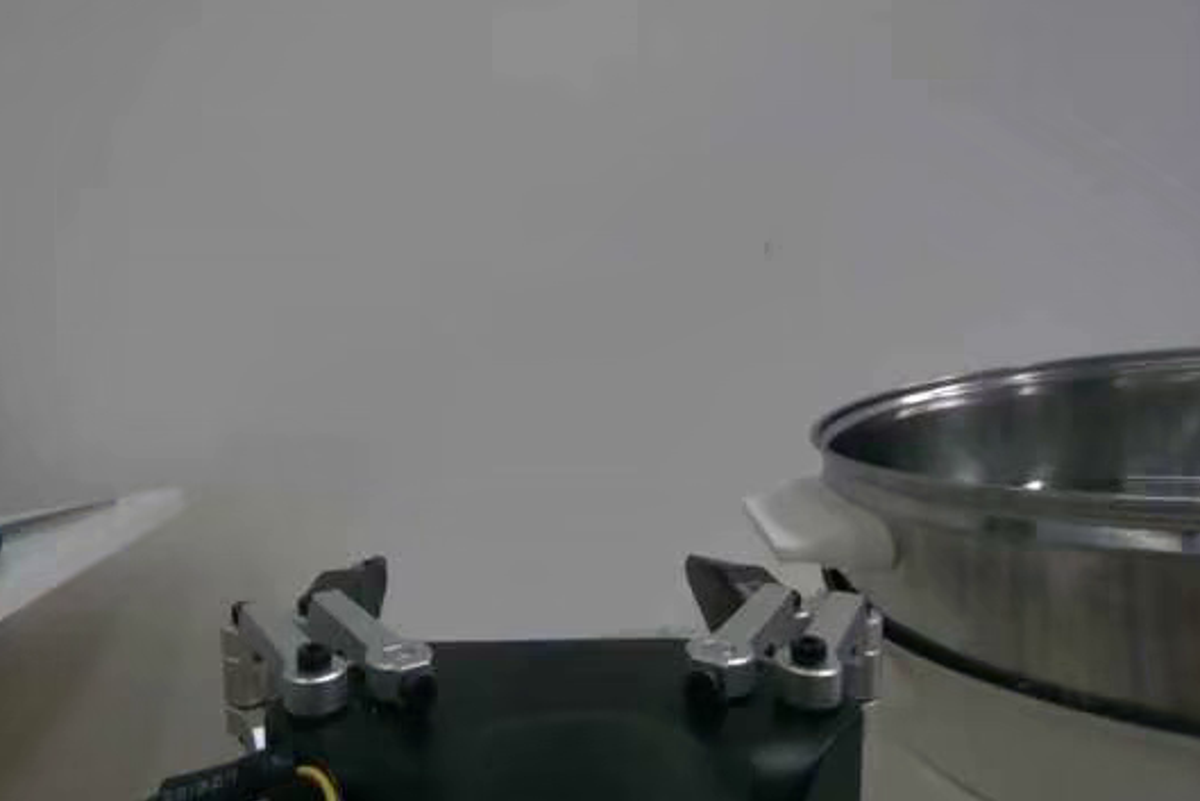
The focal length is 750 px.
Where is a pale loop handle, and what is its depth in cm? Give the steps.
Location: (817, 527)
Opposite edges: (750, 513), (887, 530)
Size in the image = sqrt((887 - 750)**2 + (530 - 513)**2) = 138 px
True size ~ 6.3 cm
Distance from the camera = focal length * true size / size in the image = 750 * 6.3 / 138 = 34.2 cm
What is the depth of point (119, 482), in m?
0.686
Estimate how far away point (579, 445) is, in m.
0.653
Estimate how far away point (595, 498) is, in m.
0.658
